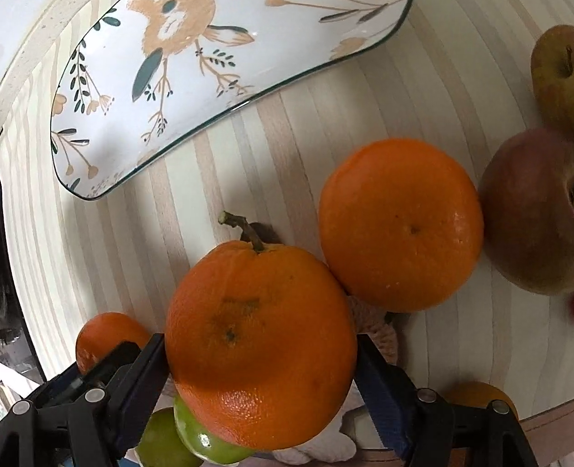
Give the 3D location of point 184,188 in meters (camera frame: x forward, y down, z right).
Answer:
(0.150, -0.026, -0.057)

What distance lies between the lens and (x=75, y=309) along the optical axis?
206 millimetres

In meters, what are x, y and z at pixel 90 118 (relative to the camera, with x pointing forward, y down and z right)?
(0.163, -0.092, -0.143)

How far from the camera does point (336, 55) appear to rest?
0.348 ft

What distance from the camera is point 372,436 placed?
0.12 m

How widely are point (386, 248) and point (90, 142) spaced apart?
0.659ft

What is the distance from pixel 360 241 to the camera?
0.284 feet

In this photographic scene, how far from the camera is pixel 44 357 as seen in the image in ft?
0.86

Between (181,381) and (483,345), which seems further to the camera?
(483,345)

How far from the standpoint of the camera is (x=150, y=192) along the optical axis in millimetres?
158

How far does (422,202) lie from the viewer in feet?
0.25

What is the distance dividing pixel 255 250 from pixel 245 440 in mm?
63

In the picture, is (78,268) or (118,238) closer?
(118,238)

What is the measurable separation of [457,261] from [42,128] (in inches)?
14.45

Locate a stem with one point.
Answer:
(254, 237)

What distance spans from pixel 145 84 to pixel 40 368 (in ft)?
1.47

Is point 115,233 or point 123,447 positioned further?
point 115,233

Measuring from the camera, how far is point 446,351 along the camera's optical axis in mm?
112
